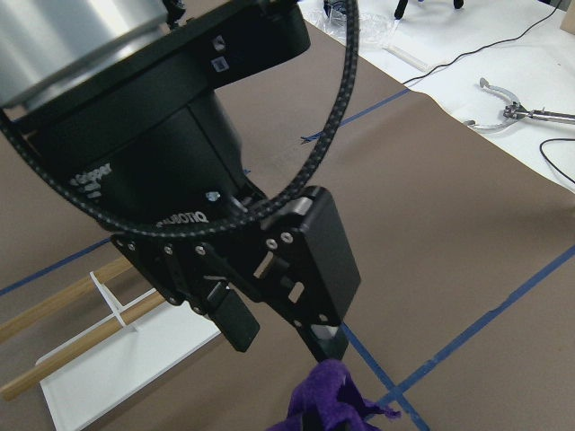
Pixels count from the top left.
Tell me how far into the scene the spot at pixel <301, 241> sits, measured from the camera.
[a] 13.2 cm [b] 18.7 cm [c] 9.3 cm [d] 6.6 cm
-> b
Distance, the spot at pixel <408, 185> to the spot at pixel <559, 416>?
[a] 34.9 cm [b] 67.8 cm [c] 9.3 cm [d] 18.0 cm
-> a
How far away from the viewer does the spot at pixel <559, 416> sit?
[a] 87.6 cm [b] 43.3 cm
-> b
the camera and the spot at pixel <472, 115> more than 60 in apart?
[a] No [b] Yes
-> a
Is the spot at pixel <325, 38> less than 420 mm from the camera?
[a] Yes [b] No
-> b
